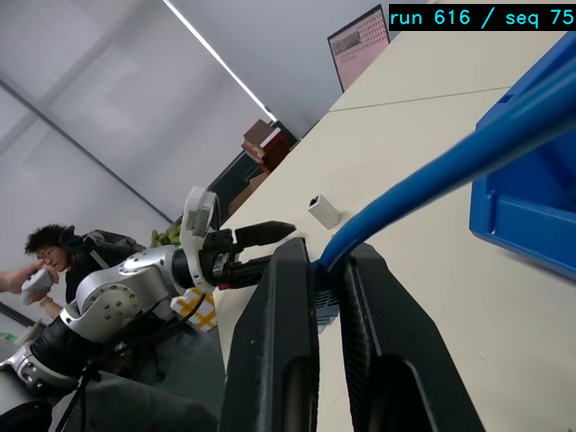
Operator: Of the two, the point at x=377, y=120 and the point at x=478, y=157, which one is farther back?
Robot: The point at x=377, y=120.
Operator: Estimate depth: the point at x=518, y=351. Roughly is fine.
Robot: 18 cm.
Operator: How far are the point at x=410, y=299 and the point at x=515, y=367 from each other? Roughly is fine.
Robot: 15 cm.
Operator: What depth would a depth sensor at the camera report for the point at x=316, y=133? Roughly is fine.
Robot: 67 cm.
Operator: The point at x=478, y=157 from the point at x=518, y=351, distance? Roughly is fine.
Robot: 17 cm.
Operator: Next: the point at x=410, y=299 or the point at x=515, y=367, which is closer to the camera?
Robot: The point at x=410, y=299.
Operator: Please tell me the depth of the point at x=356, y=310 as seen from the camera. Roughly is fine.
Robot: 7 cm.
